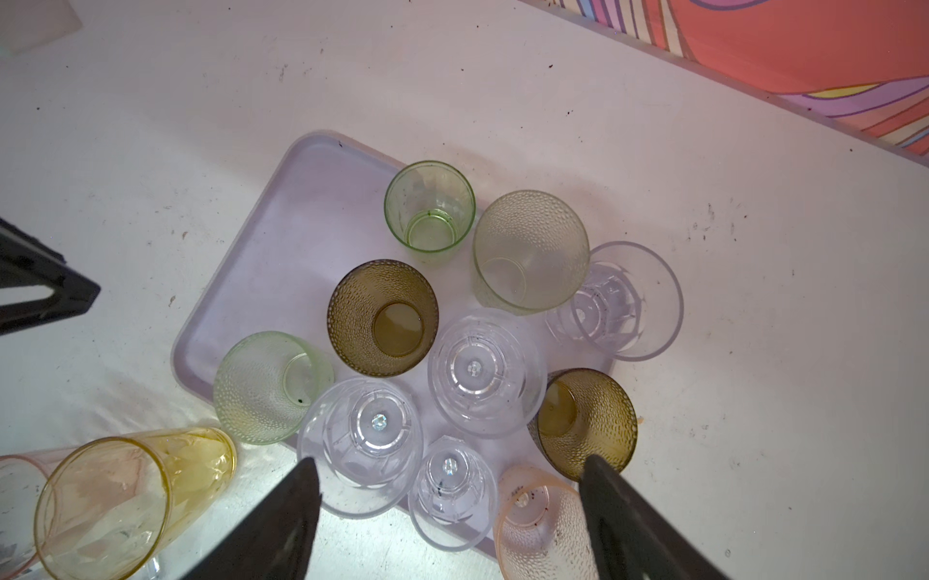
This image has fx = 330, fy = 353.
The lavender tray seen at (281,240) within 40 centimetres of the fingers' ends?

Yes

